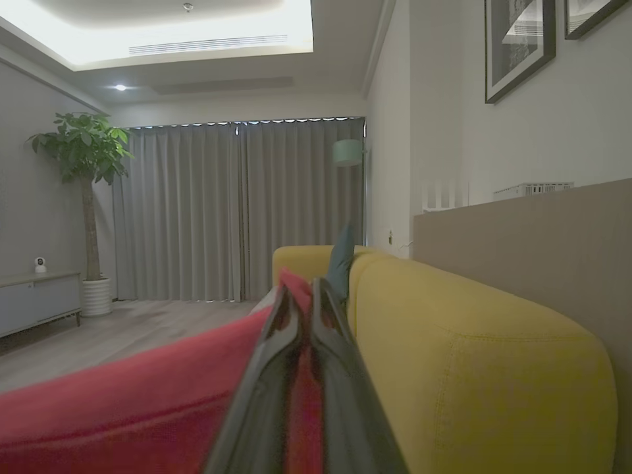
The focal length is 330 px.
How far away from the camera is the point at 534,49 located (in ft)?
3.736

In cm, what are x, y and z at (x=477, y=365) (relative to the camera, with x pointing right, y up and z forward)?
(24.4, -19.4, 48.1)

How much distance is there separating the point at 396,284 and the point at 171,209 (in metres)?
3.515

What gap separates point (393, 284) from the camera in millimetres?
966

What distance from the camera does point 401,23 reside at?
2.028 metres

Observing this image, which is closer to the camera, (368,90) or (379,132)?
(379,132)

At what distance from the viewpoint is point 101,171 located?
3.108 m

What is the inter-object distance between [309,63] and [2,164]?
9.066ft

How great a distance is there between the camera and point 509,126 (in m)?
1.359

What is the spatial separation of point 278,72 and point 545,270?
3.278 meters

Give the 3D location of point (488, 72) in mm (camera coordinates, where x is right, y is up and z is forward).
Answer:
(747, 716, 1477)

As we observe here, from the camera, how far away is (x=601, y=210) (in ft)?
1.843

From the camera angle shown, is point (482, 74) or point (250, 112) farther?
point (250, 112)

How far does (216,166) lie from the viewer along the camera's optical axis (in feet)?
12.524

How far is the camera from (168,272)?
3.817 metres

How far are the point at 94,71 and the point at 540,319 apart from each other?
4.007m

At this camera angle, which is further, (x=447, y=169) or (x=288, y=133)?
(x=288, y=133)

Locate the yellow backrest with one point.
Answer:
[474,368]
